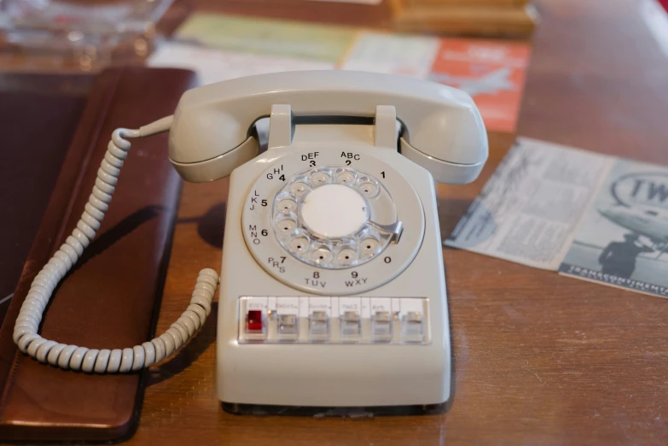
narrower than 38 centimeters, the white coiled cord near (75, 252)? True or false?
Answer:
true
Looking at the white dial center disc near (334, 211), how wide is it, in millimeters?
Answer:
47
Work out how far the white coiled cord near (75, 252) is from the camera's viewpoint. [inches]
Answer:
27.9
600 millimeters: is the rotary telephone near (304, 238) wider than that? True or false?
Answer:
false
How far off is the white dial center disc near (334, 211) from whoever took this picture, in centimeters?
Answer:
66.8
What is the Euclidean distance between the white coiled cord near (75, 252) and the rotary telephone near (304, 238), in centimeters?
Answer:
17.4
